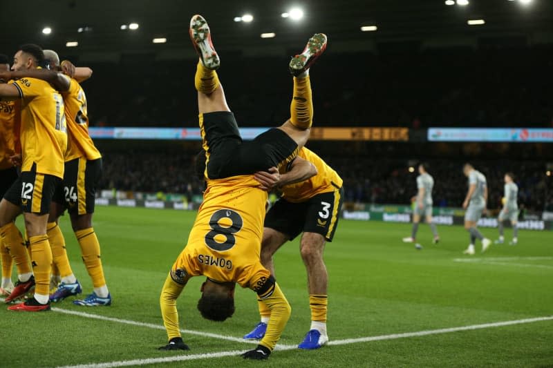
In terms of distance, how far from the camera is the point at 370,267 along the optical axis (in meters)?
13.8

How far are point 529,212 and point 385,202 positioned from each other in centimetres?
869

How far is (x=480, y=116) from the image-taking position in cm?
3894

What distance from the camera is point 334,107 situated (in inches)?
1710

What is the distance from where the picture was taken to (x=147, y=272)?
1174cm

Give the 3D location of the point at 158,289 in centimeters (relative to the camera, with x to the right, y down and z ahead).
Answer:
(-149, 133, 965)

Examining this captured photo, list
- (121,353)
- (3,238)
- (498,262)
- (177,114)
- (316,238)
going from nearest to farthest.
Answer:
(121,353) < (316,238) < (3,238) < (498,262) < (177,114)

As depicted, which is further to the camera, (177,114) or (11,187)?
(177,114)

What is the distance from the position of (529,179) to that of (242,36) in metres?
16.5

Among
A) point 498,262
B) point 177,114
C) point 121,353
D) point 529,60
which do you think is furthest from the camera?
point 177,114

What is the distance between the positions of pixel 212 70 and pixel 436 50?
1505 inches

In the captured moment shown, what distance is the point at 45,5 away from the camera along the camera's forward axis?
32562mm

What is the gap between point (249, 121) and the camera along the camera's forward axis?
45094 mm

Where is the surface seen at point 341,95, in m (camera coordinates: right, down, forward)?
(3.75, -5.08, 43.97)

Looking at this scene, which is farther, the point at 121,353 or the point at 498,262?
the point at 498,262

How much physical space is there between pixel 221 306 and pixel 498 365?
215 centimetres

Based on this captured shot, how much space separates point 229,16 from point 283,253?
2081 centimetres

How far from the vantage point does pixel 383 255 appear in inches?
654

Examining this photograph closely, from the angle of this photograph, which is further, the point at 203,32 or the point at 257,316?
the point at 257,316

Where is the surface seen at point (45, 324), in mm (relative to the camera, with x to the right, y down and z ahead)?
(-1995, 1214, 6621)

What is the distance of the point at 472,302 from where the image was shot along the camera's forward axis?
9.60 metres

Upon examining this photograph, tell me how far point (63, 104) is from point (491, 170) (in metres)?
33.4

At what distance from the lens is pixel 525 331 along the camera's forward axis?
7.48 m
